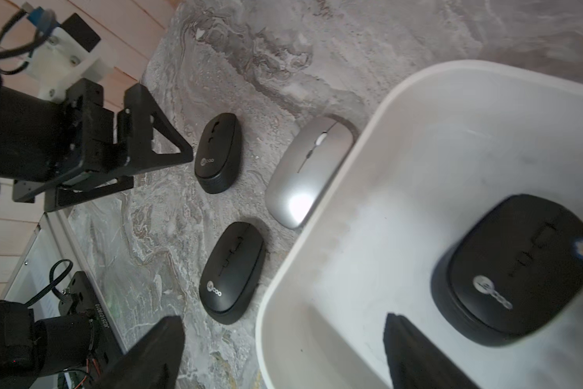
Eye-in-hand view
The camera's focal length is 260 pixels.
Q: How far should I advance the hand so its fingertips are level with the storage box near (392, 159)? Round it. Tell me briefly.
A: Around 15cm to go.
Q: Is the storage box near (392, 159) to the gripper's left or to its right? Tell me briefly.
A: Right for the storage box near (392, 159).
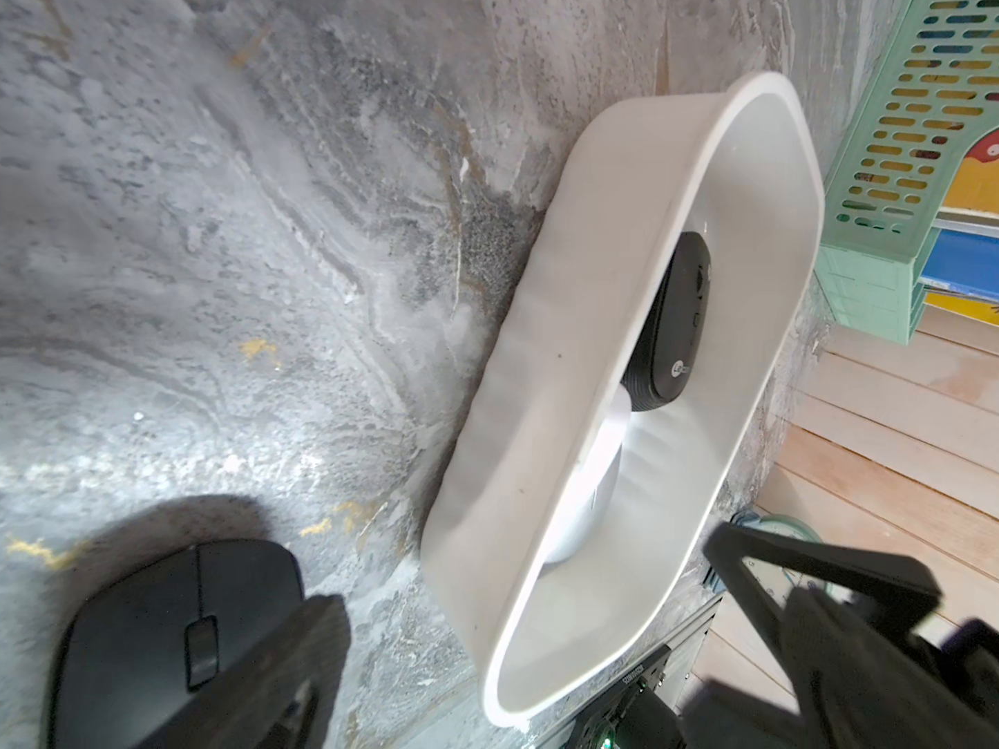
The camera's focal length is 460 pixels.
Q: How far should I advance the hand so its fingertips are level with the black mouse near (165, 638)? Round it. Tell me briefly.
A: Around 1cm to go.
Q: Is the black mouse near (165, 638) to the gripper's left or to its right? Tell me briefly.
A: Left for the black mouse near (165, 638).
